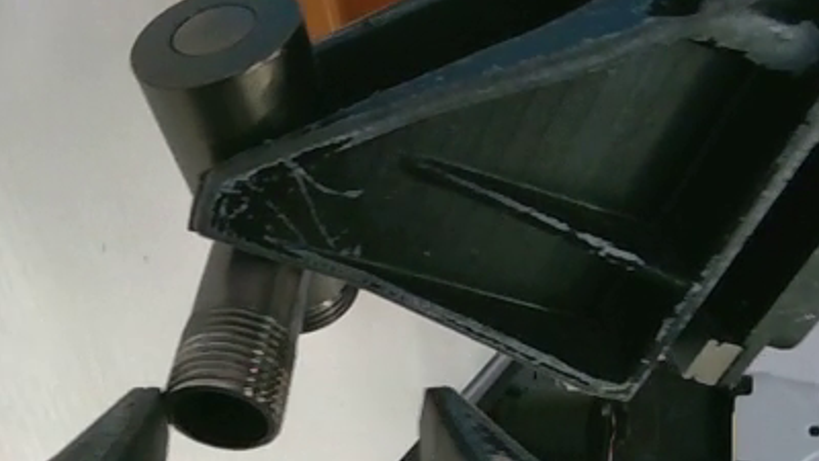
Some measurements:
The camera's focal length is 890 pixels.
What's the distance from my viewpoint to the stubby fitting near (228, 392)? Roughly 141 mm from the viewpoint.
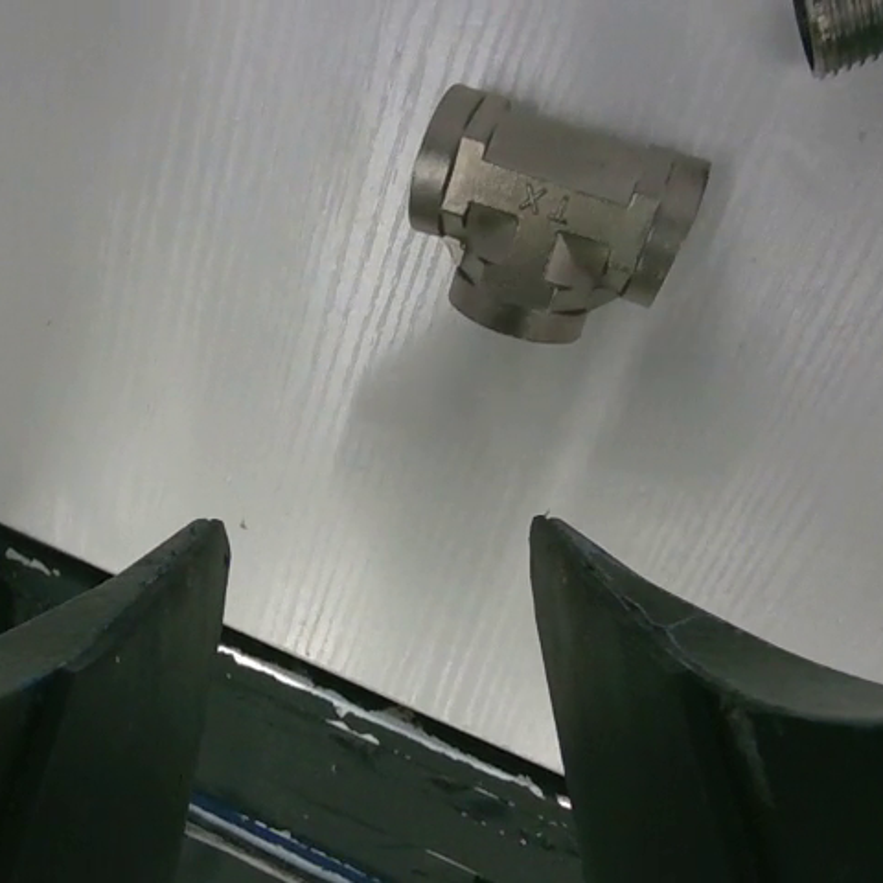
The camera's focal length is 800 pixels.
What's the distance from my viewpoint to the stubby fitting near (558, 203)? Roughly 130 mm from the viewpoint.
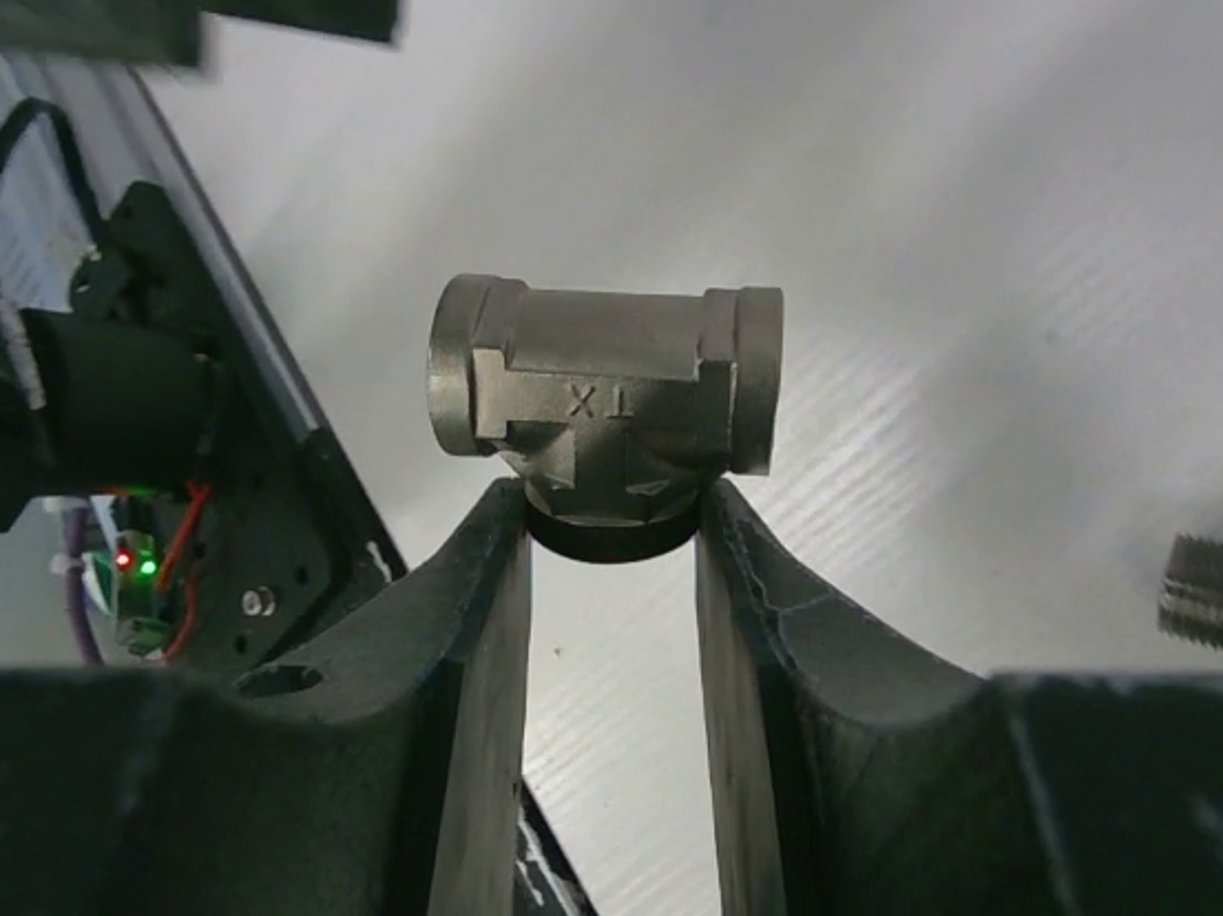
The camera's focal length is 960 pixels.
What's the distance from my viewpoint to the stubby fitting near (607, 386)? Roughly 123 mm from the viewpoint.
